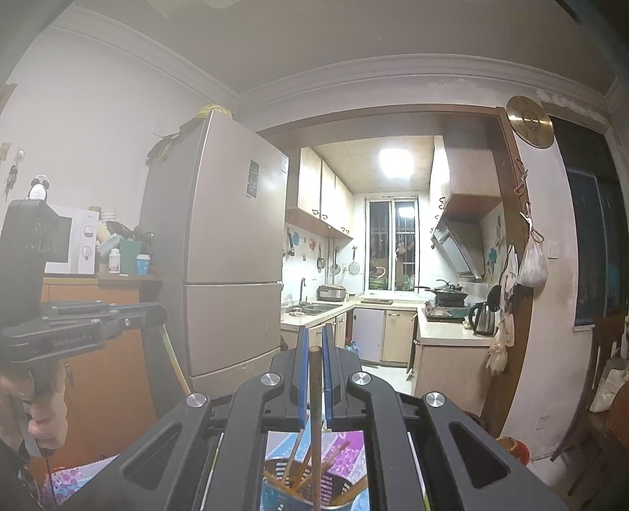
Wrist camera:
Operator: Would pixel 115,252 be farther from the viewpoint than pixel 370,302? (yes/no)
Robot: No
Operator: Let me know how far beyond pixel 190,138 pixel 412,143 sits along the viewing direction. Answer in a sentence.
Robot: The distance from the camera to pixel 412,143 exceeds that to pixel 190,138 by 100.8 centimeters.
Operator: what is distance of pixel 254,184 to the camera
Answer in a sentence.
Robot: Pixel 254,184 has a depth from the camera of 101.7 centimeters.
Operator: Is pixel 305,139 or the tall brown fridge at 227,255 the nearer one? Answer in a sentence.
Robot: Between the tall brown fridge at 227,255 and pixel 305,139, the nearer to the camera turns out to be the tall brown fridge at 227,255.
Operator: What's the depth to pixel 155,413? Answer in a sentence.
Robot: Judging by eye, pixel 155,413 is 78.4 centimeters from the camera.
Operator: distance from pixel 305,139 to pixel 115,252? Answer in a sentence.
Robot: A straight line from pixel 305,139 to pixel 115,252 would be 137.3 centimeters long.
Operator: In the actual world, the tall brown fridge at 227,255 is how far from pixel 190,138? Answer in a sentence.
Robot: In the real scene, the tall brown fridge at 227,255 and pixel 190,138 are separated by 54.6 centimeters, point to point.
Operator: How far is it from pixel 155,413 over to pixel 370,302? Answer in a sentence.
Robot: The distance of pixel 155,413 from pixel 370,302 is about 261.9 centimeters.
